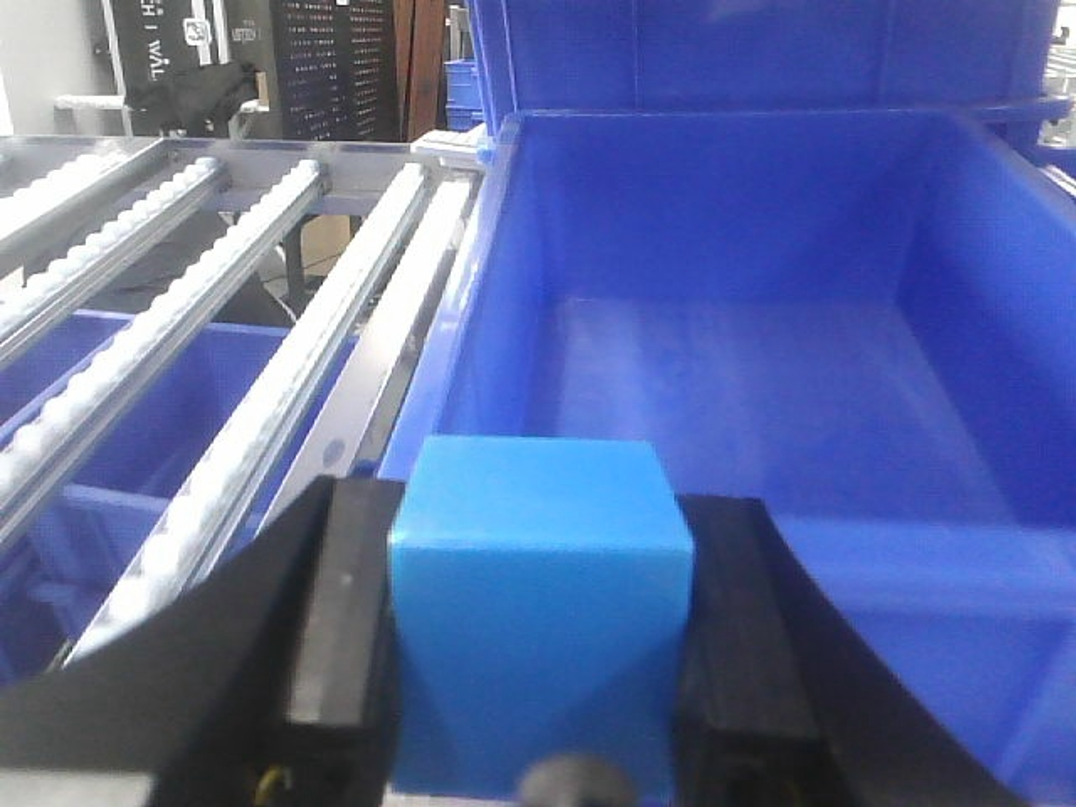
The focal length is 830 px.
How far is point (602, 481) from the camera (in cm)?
10.3
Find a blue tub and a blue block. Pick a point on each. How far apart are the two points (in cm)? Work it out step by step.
Blue tub: at (819, 303), depth ≈ 70.9 cm
Blue block: at (543, 553), depth ≈ 8.8 cm
Gap across the image ≈ 26.5 cm
Depth gap = 70.9 − 8.8 = 62.1 cm
Straight-line distance = √(gap across the image² + depth gap²) = √(26.5² + 62.1²) = 67.5 cm
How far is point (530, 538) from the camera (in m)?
0.09
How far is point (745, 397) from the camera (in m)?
0.61
